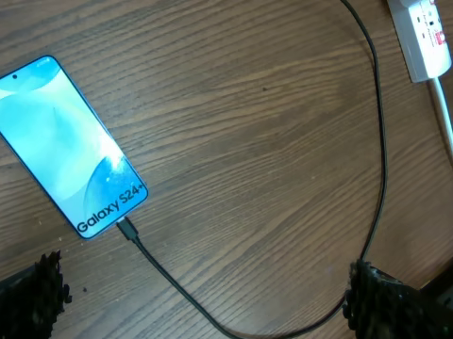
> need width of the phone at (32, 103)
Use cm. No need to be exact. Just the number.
8
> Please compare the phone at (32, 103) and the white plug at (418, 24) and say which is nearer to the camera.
phone
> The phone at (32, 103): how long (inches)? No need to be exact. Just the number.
6
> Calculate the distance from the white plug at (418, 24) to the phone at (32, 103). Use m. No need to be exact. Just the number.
0.48
